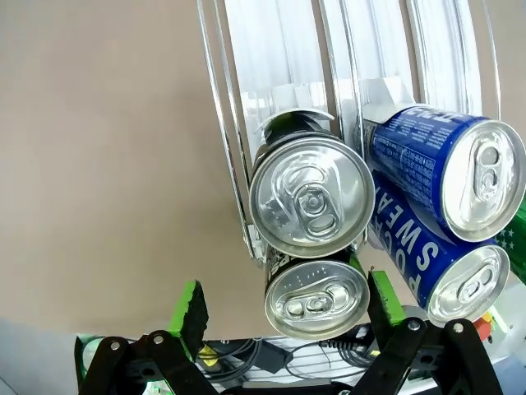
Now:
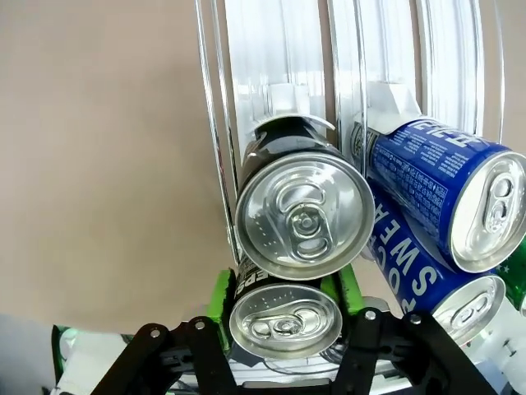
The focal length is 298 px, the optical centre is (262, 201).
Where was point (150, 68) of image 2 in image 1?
[162, 80]
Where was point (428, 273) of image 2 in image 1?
[430, 248]
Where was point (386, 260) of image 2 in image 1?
[392, 243]
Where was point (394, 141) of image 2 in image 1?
[389, 128]
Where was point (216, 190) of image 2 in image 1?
[229, 192]
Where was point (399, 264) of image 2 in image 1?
[403, 244]
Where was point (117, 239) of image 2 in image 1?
[136, 245]
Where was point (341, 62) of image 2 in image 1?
[338, 64]
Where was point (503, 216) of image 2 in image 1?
[494, 183]
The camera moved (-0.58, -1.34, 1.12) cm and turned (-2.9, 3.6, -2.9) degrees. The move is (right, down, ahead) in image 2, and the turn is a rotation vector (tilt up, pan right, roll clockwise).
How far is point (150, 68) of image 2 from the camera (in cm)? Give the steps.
Same point in image 1: (162, 80)
Lens distortion: too large to triangulate
Depth: about 19.7 cm
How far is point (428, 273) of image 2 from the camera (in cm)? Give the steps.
Same point in image 1: (430, 248)
Lens distortion: too large to triangulate
Depth: about 12.2 cm
